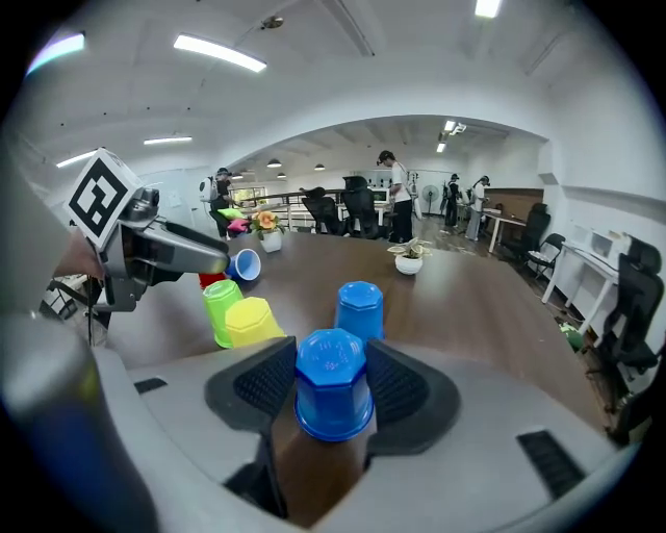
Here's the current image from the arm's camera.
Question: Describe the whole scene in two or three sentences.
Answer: A gripper holds a blue cup over a brown table, with more colourful plastic cups and two small potted plants nearby. Another gripper carrying a black-and-white square marker reaches in from the left. Behind the table is a large white room with office chairs, desks and several people standing.

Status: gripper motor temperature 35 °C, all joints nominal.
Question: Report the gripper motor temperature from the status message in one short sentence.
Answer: The gripper motor temperature is 35 °C.

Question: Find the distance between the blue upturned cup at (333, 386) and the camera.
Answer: Roughly 9.2 centimeters

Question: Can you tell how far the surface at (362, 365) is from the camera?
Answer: Roughly 10.0 centimeters

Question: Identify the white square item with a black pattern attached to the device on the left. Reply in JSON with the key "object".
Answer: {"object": "fiducial marker"}

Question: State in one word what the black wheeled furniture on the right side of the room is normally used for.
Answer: Sitting

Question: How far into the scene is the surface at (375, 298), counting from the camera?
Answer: Roughly 16.0 centimeters

